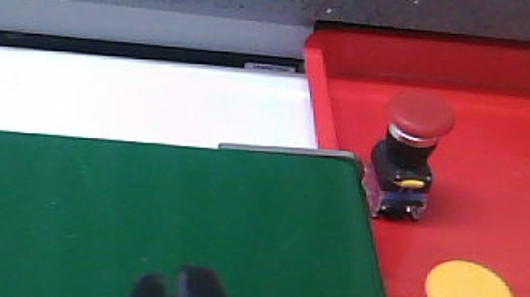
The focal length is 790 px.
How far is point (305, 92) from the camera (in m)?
0.586
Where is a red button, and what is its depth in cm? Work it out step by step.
Location: (419, 113)
Opposite edges: (389, 115), (453, 115)
Apparent size = 453 − 389 = 64 px
Real size ≈ 3.6 cm
Depth = focal length × real size / apparent size = 790 × 3.6 / 64 = 44.4 cm
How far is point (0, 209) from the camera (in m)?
0.378
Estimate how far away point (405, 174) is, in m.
0.462
